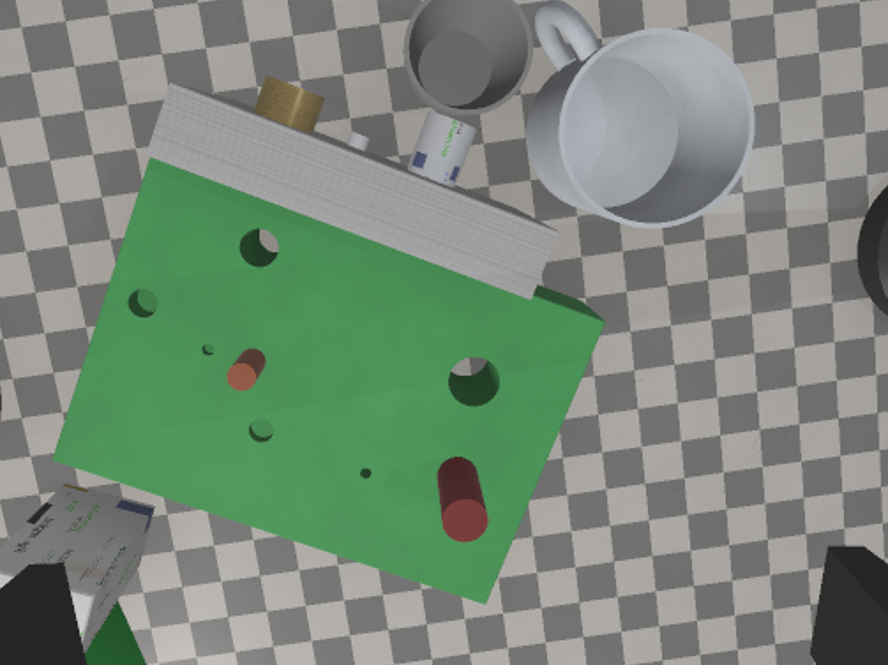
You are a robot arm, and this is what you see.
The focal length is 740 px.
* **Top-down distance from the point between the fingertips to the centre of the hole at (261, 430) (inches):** 4
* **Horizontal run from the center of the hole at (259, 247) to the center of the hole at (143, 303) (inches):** 2
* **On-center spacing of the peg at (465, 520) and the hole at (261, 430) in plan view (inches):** 4
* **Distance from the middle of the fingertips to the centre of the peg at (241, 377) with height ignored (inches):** 3
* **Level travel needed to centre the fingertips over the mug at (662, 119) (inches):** 5
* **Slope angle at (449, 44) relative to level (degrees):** 0
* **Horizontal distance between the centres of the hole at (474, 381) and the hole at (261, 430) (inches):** 4
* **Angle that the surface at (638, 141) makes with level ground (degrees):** 0
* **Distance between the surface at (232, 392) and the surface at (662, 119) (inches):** 10
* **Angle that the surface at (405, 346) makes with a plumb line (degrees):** 90
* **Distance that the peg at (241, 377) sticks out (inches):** 1
